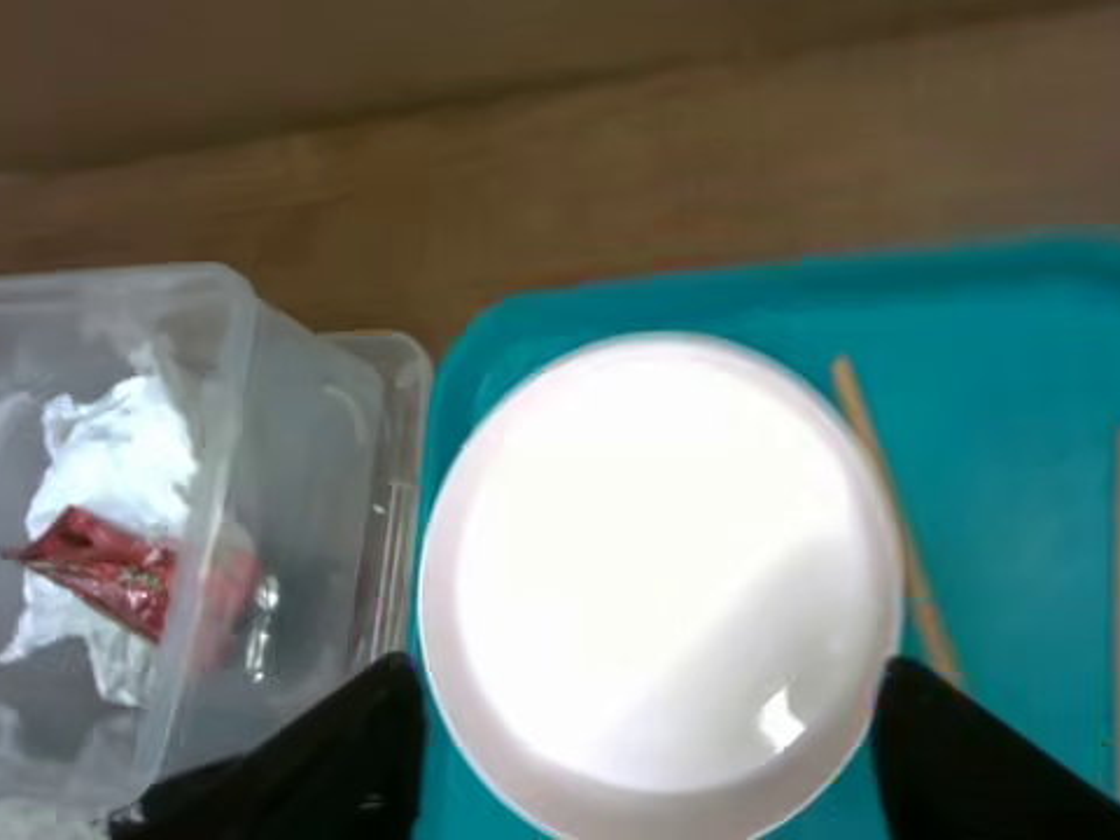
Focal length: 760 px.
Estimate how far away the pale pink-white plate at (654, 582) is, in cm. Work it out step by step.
Real size ≈ 18.5 cm
Edges: (421, 585), (901, 585)
Size in the image = 901 − 421 = 480 px
Distance = focal length × real size ÷ size in the image = 760 × 18.5 ÷ 480 = 29.3 cm
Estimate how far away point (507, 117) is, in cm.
38.3
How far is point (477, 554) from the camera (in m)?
0.32
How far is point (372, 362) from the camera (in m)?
0.36
